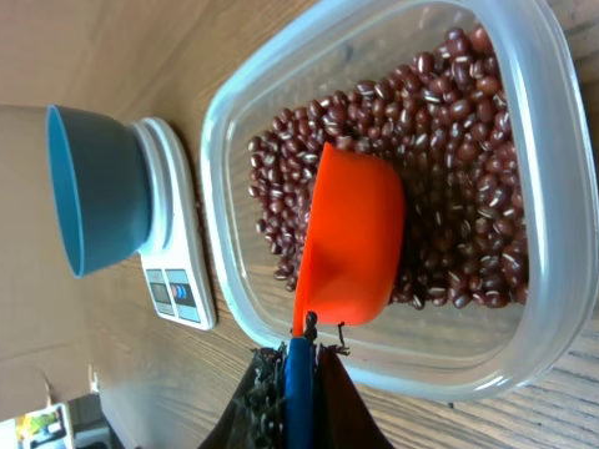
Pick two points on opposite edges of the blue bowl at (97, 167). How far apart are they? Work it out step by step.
Actual size ≈ 13.9 cm
Edge pixels: (89, 112), (112, 264)
Size in pixels = √((112 - 89)² + (264 - 112)²) = 154 px
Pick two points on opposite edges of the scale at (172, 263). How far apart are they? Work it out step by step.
Actual size ≈ 21.4 cm
Edge pixels: (149, 117), (183, 323)
Size in pixels = √((183 - 149)² + (323 - 117)²) = 209 px
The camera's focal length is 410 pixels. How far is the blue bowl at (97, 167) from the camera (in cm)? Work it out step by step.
Depth = focal length · actual size / size in pixels = 410 · 13.9 / 154 = 37.0 cm
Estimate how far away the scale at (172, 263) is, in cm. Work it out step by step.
Depth = focal length · actual size / size in pixels = 410 · 21.4 / 209 = 42.0 cm
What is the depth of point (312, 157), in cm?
17.6
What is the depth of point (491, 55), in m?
0.119
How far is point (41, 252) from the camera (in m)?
1.036
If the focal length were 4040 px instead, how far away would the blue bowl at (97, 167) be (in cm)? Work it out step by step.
Depth = focal length · actual size / size in pixels = 4040 · 13.9 / 154 = 364.6 cm
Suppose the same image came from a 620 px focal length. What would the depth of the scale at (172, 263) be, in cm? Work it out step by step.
Depth = focal length · actual size / size in pixels = 620 · 21.4 / 209 = 63.5 cm
